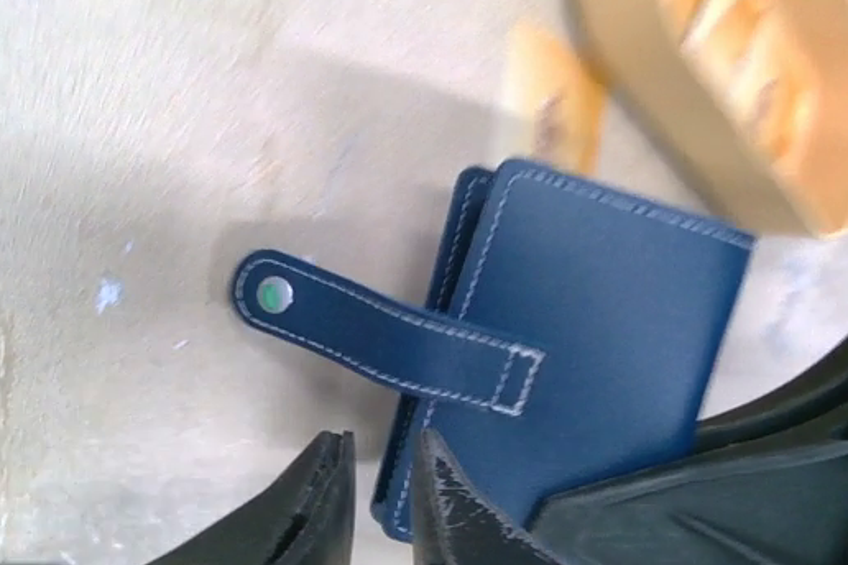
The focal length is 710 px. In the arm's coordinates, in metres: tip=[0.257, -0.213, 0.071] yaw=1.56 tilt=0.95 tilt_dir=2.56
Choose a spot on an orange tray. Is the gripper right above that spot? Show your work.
Orange tray: at (738, 64)
Spot straight below the gripper: (252, 400)
Offset right in the image ≈ 0.229 m
Offset up in the image ≈ 0.129 m
Image right, in the arm's axes = (cos(yaw), sin(yaw)) = (cos(1.56), sin(1.56)) = (0.011, 1.000)
Image up, in the arm's axes = (-sin(yaw), cos(yaw)) = (-1.000, 0.011)
Move = offset right × image right + offset up × image up = 0.229 × (0.011, 1.000) + 0.129 × (-1.000, 0.011) = (-0.126, 0.230) m
New position = tip + move = (0.257, -0.213) + (-0.126, 0.230) = (0.131, 0.017) m
Length of the move = √((-0.126)² + 0.230²) = 0.262 m
Lined up (within 0.02 m)? 0.262 ≥ 0.02, so no
